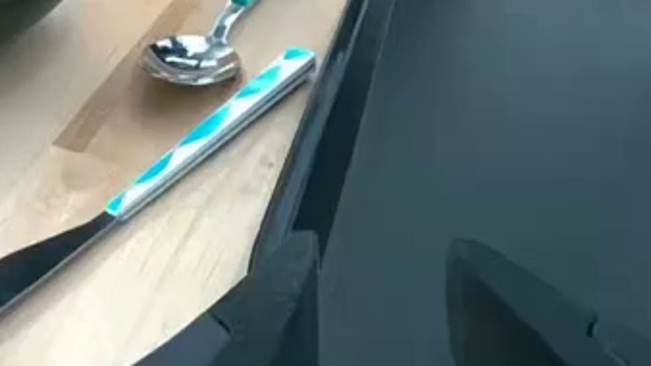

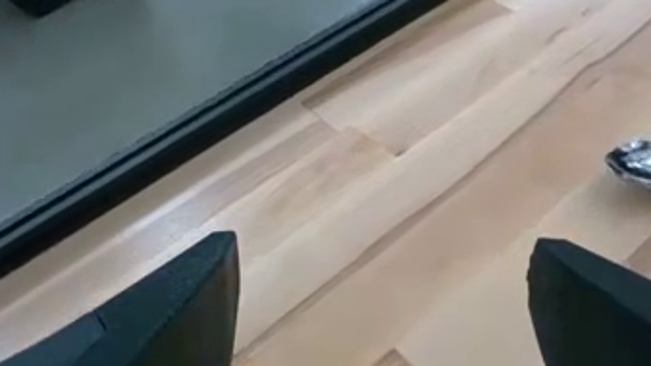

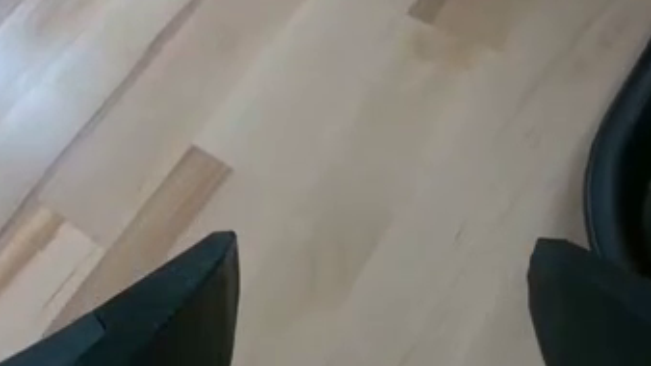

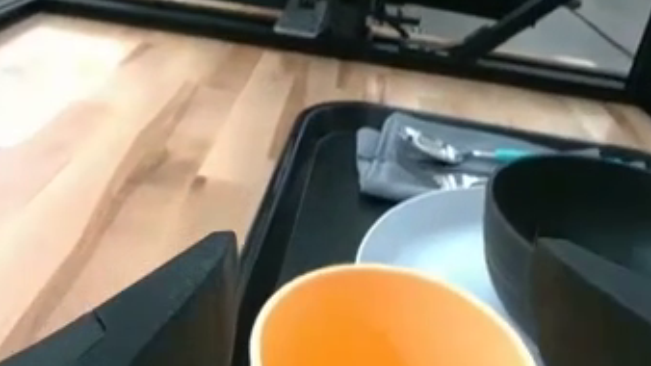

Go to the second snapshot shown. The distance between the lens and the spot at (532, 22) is 0.438 m.
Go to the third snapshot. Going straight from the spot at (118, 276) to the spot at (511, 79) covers 0.168 m.
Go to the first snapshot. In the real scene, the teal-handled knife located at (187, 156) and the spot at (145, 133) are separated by 0.025 m, point to point.
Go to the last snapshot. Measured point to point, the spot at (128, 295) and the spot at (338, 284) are 0.130 m apart.
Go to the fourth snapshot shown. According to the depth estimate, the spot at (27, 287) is 0.291 m from the camera.
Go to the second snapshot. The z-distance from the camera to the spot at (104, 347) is 0.067 m.
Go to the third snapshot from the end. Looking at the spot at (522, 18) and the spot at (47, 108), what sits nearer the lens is the spot at (522, 18).
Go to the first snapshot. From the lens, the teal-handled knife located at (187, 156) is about 0.222 m away.
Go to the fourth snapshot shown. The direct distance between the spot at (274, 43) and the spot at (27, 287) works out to 0.381 m.
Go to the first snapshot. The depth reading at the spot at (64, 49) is 0.259 m.
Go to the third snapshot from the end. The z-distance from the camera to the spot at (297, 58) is 0.432 m.
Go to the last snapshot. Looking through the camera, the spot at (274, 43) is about 0.611 m away.
